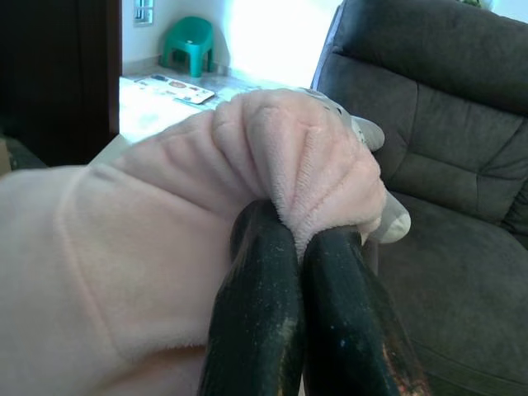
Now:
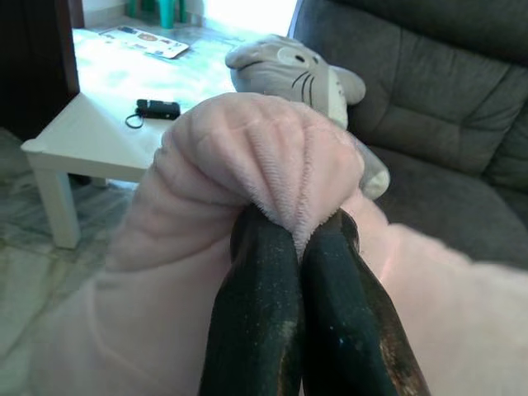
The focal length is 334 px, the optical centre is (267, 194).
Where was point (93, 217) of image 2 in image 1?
hidden
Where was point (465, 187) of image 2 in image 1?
[485, 234]
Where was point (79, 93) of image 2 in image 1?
[119, 134]
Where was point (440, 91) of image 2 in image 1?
[456, 141]
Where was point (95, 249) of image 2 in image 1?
hidden
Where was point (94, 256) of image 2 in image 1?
hidden
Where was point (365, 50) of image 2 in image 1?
[384, 102]
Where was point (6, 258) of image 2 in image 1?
hidden
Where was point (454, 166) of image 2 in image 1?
[473, 212]
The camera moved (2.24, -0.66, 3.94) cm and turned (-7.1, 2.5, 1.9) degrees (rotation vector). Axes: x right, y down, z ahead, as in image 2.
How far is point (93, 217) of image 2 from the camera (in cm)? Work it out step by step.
In image 1: hidden, so can't triangulate
Depth: about 107.0 cm
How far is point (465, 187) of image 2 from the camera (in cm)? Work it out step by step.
In image 1: (485, 234)
Lens distortion: small
Corrected for the turn = (485, 234) rotated by (7.1, -2.5, -1.9) degrees = (464, 185)
Shift in y = 185 - 187 = -2 px, too small to triangulate
Depth: about 88.2 cm
